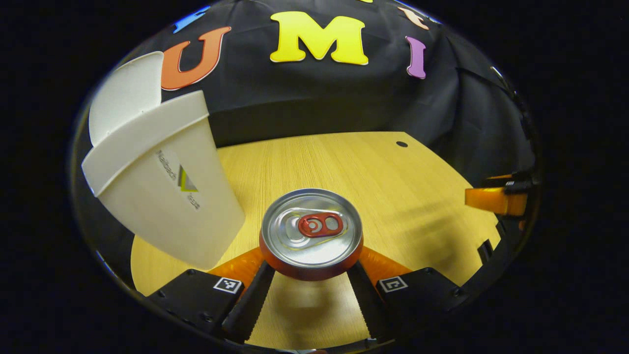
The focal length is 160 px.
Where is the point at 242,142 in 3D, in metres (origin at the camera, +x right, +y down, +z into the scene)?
(-0.263, -0.163, 0.530)

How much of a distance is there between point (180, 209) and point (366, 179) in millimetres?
407

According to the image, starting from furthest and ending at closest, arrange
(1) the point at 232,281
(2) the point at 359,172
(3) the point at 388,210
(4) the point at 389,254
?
(2) the point at 359,172 → (3) the point at 388,210 → (4) the point at 389,254 → (1) the point at 232,281

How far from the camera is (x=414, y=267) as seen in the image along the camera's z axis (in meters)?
0.204

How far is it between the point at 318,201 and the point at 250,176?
371mm

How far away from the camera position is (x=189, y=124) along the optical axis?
0.134m

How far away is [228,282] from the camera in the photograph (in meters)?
0.064

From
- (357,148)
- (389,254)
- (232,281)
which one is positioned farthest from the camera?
(357,148)

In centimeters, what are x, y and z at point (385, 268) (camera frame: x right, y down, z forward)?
(5.3, 7.1, 8.8)

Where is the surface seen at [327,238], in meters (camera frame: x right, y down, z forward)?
(0.009, 0.040, 0.093)

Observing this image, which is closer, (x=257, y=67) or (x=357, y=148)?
(x=257, y=67)

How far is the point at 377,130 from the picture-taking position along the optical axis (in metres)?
0.597

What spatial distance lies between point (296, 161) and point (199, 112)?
1.121 feet

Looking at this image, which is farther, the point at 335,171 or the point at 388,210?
the point at 335,171

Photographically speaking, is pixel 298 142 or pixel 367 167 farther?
pixel 298 142

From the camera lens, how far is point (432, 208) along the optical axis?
0.332 metres

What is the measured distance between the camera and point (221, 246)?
23.6 cm

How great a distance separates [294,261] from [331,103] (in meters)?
0.548

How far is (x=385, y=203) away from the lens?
0.334 meters

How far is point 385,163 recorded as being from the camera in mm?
478

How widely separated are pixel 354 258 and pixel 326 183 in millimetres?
305

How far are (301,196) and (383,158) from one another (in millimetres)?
483

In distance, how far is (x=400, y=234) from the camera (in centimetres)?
26.6
